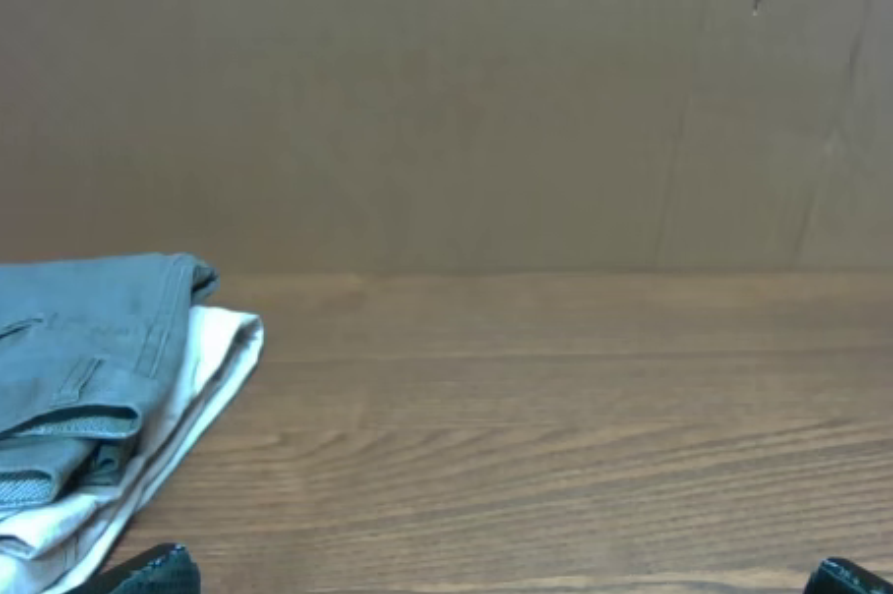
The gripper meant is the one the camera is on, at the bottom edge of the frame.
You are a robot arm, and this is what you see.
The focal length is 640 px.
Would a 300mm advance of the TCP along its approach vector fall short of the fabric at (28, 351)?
no
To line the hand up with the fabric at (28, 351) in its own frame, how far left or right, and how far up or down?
The gripper should go 9.5in to the left and 2.6in down.
